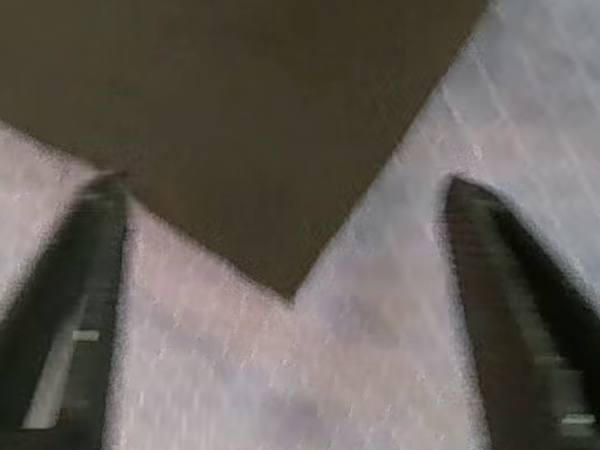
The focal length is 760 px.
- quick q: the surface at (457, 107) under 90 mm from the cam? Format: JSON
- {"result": false}
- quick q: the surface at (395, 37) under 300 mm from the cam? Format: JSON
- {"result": true}
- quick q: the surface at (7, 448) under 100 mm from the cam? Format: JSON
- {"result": true}
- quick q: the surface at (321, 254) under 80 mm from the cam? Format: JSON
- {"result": false}
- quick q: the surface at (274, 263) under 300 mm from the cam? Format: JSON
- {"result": true}
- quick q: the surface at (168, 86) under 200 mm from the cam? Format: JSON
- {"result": true}
